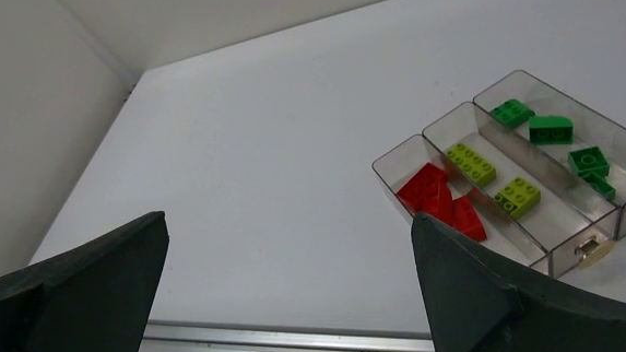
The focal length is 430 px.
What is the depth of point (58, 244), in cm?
86.6
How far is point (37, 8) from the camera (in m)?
1.029
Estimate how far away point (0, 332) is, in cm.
6.9
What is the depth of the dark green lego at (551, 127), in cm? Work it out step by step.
Actual span ~ 3.5 cm
Endpoints: (551, 116), (551, 143)
Span in the image = 143 - 116 = 27 px
Depth = focal length * actual span / span in the image = 430 * 3.5 / 27 = 55.7 cm
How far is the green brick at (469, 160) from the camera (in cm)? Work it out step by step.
Actual span ~ 6.3 cm
Endpoints: (456, 147), (490, 181)
Span in the image = sqrt((490 - 456)**2 + (181 - 147)**2) = 48 px
Depth = focal length * actual span / span in the image = 430 * 6.3 / 48 = 56.4 cm
